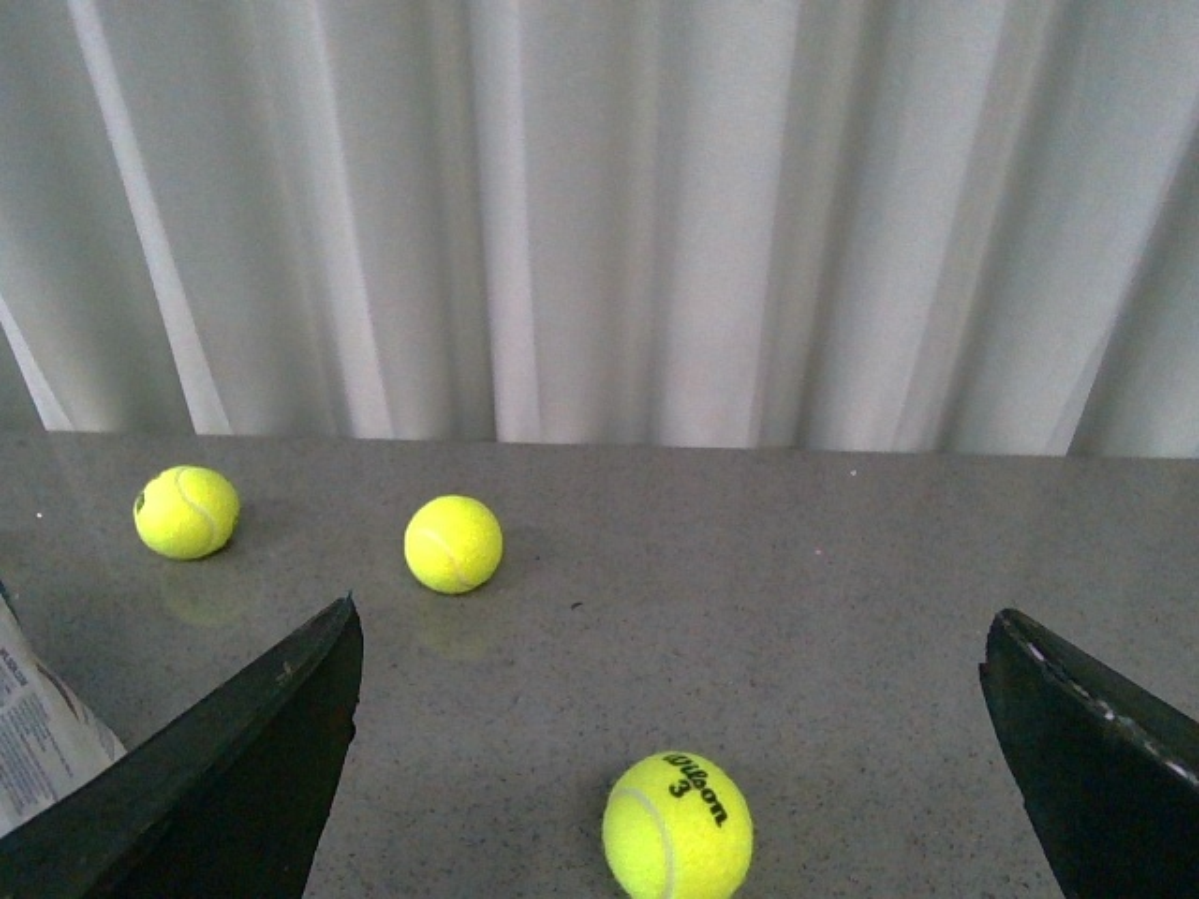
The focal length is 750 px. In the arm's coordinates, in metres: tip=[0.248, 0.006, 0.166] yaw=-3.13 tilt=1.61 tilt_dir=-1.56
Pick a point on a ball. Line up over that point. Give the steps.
Ball: pixel (677, 815)
Where the gripper would land: below the image
Error right in the image ≈ 0.022 m
Error up in the image ≈ 0.133 m
Image right, in the arm's axes = (cos(yaw), sin(yaw)) = (cos(-3.13), sin(-3.13)) = (-1.000, -0.012)
Image up, in the arm's axes = (-sin(yaw), cos(yaw)) = (0.012, -1.000)
Move = error right × image right + error up × image up = 0.022 × (-1.000, -0.012) + 0.133 × (0.012, -1.000) = (-0.020, -0.133) m
New position = tip + move = (0.248, 0.006) + (-0.020, -0.133) = (0.228, -0.127) m
Length of the move = √((-0.020)² + (-0.133)²) = 0.134 m
Lined up before the move (within 0.02 m)? 0.134 ≥ 0.02, so no
